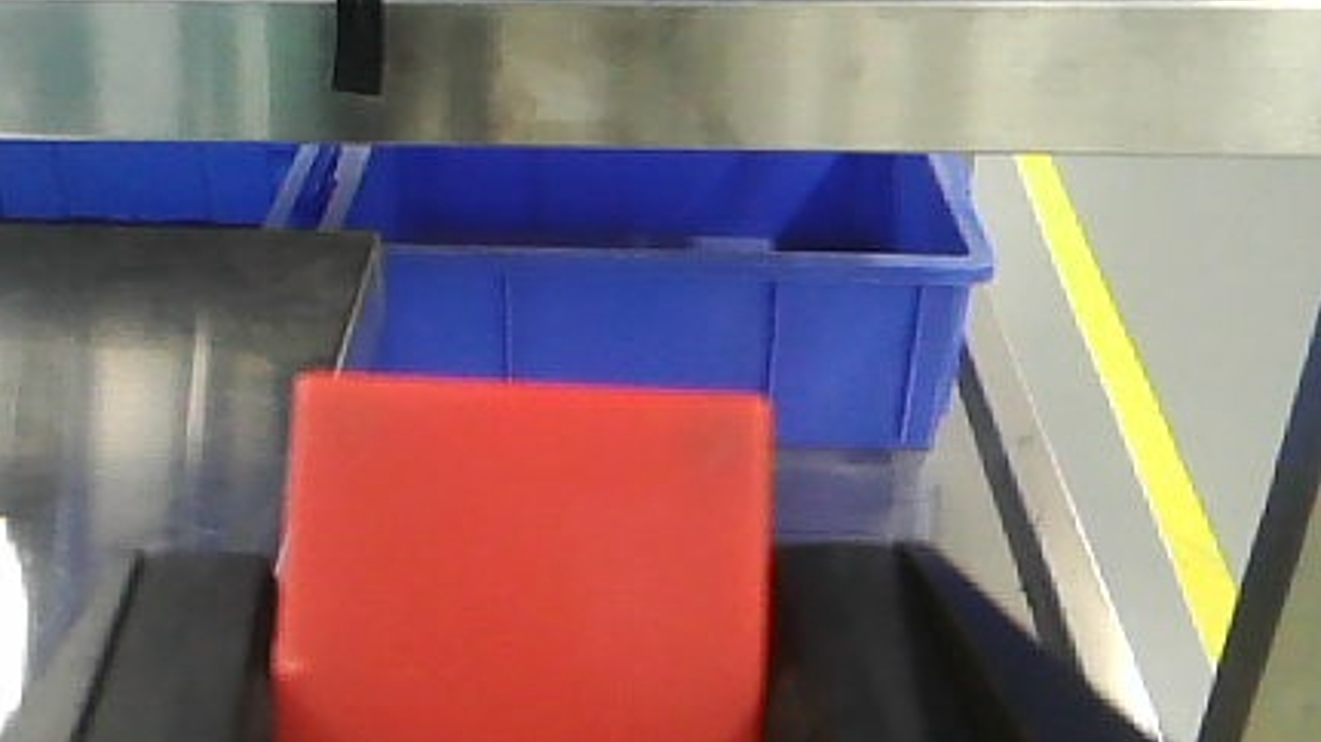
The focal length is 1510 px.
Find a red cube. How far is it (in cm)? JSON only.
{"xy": [522, 639], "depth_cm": 10.4}
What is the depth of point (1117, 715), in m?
0.088
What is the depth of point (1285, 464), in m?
0.621
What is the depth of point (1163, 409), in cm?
170.9
